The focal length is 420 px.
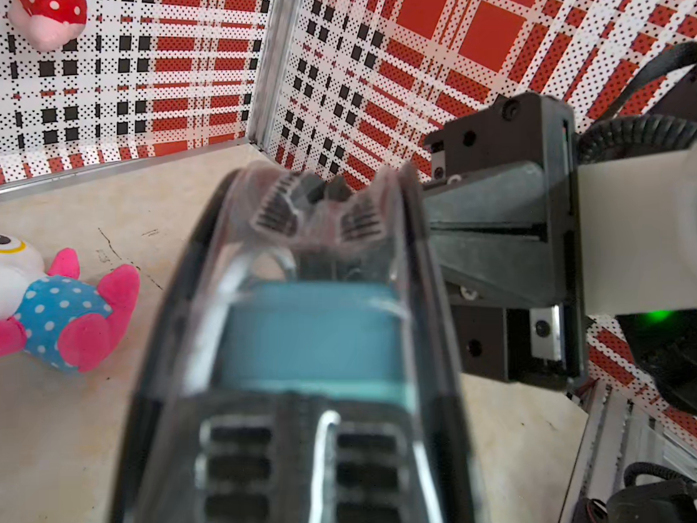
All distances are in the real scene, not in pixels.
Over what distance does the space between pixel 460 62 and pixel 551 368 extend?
0.567m

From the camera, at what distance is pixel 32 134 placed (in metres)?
0.555

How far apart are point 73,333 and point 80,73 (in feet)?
1.333

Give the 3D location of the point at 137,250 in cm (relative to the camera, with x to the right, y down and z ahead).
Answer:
(-28.2, -1.4, 53.4)

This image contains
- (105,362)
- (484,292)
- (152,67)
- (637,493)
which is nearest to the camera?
(484,292)

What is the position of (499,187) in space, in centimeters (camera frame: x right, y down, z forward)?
(4.9, -2.3, 14.3)

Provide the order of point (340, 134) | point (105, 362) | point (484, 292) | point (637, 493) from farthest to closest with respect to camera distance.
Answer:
point (340, 134) > point (105, 362) > point (637, 493) > point (484, 292)

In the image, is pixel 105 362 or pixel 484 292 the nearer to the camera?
pixel 484 292

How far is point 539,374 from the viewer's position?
16.4cm

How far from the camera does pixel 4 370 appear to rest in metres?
0.378

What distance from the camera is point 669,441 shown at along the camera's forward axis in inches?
25.31

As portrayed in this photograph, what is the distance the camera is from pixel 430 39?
0.639m

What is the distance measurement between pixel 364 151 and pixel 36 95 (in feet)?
1.723

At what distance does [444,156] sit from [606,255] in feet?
0.244

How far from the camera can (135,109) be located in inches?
25.96

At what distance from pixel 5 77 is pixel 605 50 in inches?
29.80

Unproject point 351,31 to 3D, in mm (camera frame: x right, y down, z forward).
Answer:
(3, -376, 707)

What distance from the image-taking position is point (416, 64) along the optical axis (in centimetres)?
66.5

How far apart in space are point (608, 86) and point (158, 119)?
67.9 centimetres

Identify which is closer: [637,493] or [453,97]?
[637,493]

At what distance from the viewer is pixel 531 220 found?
147mm

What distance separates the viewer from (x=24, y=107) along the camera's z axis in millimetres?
527

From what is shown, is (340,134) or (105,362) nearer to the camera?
(105,362)
